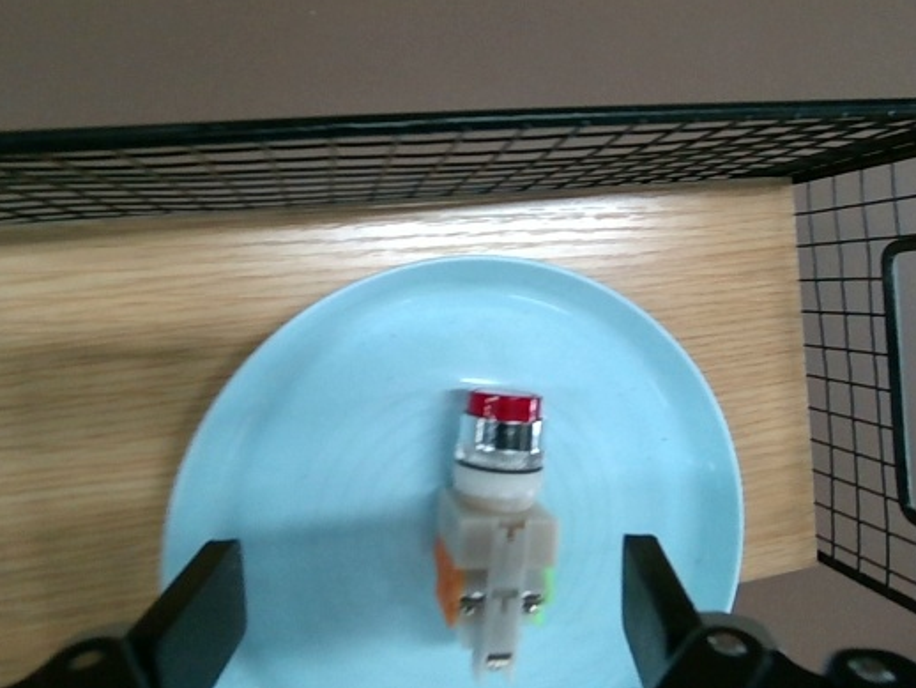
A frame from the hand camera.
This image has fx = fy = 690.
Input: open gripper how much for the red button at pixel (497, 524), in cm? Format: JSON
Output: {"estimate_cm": 3.7}
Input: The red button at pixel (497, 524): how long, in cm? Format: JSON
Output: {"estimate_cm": 8.5}
